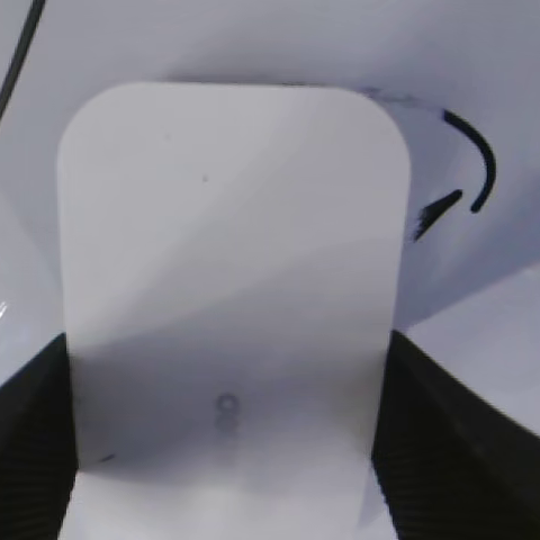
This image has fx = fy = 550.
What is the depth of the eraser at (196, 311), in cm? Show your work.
Real size ~ 6.2 cm
Endpoints: (64, 311), (393, 311)
Size in pixels = 393 - 64 = 329 px
Distance = focal length * real size / size in pixels = 550 * 6.2 / 329 = 10.4 cm
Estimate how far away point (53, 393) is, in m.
0.096
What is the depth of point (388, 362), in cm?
10.4
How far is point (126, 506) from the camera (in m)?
0.115
